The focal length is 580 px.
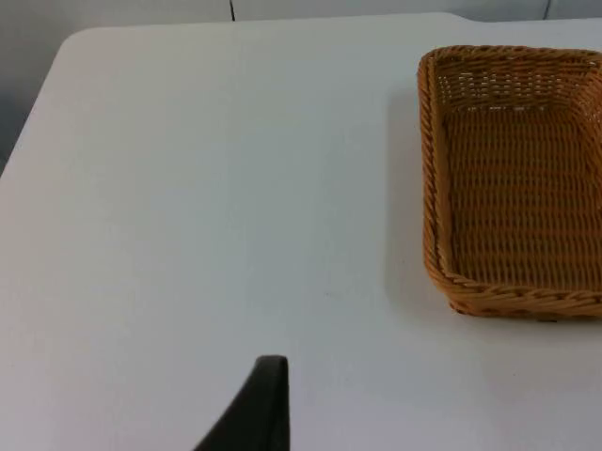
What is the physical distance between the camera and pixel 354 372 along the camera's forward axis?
422 millimetres

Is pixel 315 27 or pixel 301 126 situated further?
pixel 315 27

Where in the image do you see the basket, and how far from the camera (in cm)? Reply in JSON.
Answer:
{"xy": [513, 179], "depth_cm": 52.2}

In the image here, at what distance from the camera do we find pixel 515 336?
438mm

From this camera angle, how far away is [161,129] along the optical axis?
0.598 m

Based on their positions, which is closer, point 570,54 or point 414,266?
point 414,266

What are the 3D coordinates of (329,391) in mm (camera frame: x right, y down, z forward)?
(18, 111, 413)

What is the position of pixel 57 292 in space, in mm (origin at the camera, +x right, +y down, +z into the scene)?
(-200, 46, 471)

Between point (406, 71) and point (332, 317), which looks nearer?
point (332, 317)

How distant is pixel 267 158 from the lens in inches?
22.33

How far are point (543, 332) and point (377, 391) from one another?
137 mm

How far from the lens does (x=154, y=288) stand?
472mm

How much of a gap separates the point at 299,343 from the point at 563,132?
0.335 meters

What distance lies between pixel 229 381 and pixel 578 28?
1.953 feet

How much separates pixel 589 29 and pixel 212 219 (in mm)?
518

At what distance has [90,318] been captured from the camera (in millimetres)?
455

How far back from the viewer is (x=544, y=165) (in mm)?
532

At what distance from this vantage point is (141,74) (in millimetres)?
660
